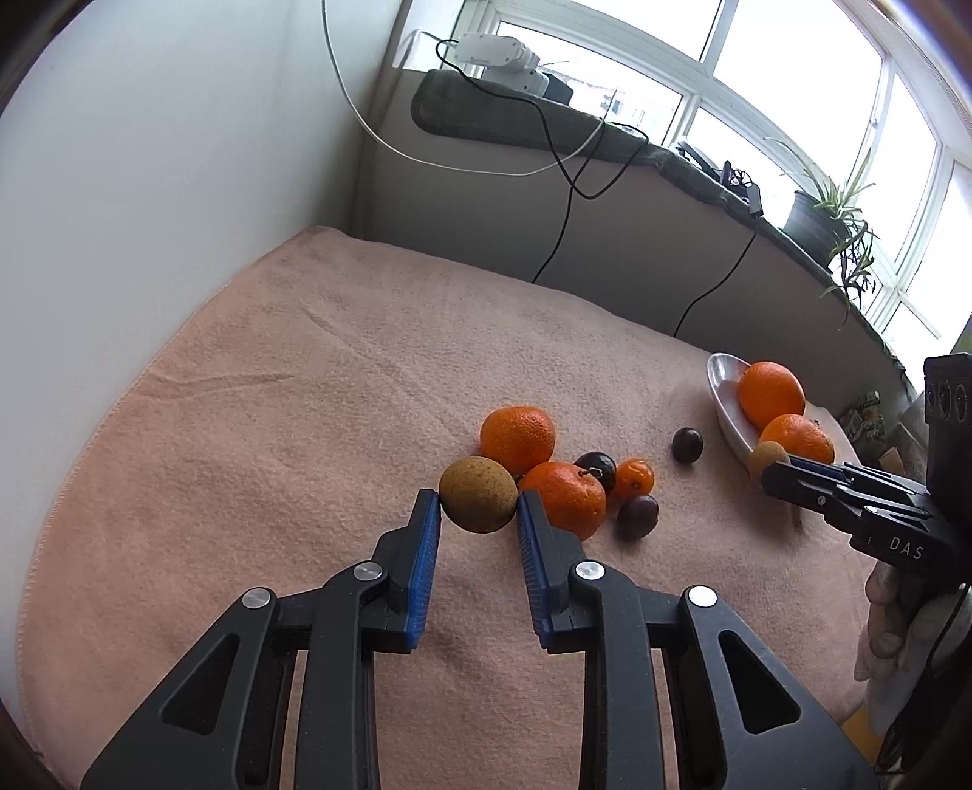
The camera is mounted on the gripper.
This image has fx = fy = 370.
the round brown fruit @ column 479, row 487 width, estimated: 24 millimeters
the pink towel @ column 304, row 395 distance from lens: 183 millimeters
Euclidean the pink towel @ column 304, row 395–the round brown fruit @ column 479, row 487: 120 millimeters
